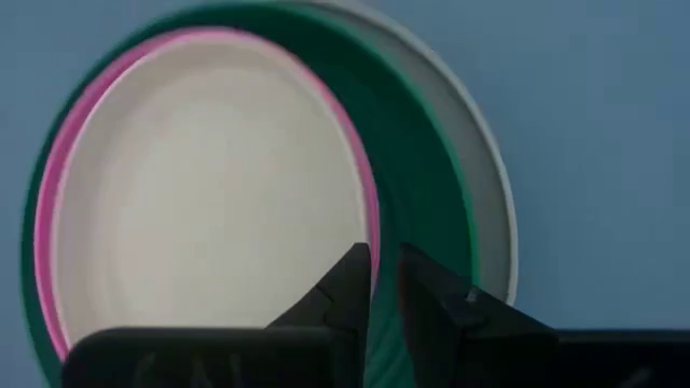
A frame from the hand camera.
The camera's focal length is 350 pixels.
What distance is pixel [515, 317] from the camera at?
0.061 m

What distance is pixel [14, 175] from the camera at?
0.253 m

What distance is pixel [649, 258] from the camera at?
0.156 m

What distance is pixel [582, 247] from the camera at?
0.164 m

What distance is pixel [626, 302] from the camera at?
0.158 m

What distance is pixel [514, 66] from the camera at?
0.176 m

